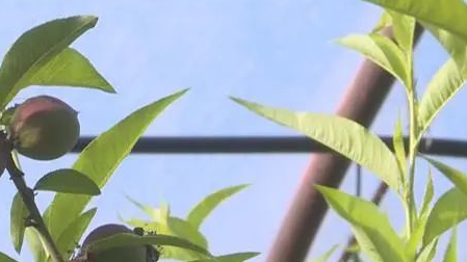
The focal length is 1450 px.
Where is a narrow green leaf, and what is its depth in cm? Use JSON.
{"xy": [337, 137], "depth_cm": 77.2}
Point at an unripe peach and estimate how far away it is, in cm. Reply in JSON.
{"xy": [45, 128], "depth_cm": 61.7}
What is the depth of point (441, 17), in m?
0.514
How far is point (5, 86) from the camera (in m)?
0.621
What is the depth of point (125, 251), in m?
0.606
